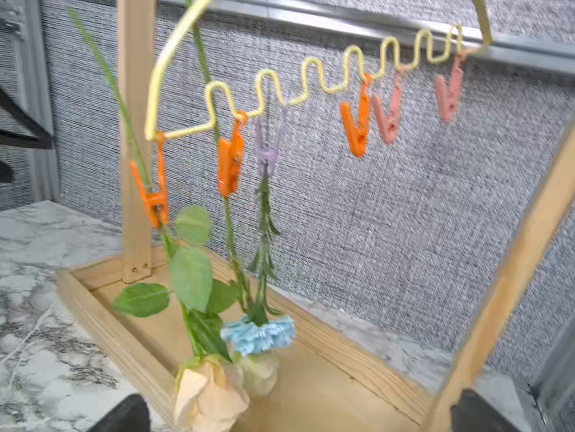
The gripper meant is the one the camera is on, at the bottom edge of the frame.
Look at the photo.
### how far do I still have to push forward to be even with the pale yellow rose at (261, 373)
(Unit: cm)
Roughly 19.1 cm ahead of the tips.

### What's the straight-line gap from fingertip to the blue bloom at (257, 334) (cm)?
22.0 cm, roughly.

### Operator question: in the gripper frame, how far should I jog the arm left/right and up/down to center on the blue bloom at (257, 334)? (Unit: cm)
The sideways and vertical offset from the gripper's axis to the blue bloom at (257, 334) is 4.5 cm to the left and 12.8 cm down.

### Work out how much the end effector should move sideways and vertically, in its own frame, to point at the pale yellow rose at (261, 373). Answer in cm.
The alignment correction needed for the pale yellow rose at (261, 373) in the gripper's frame is 4.7 cm to the left and 19.8 cm down.

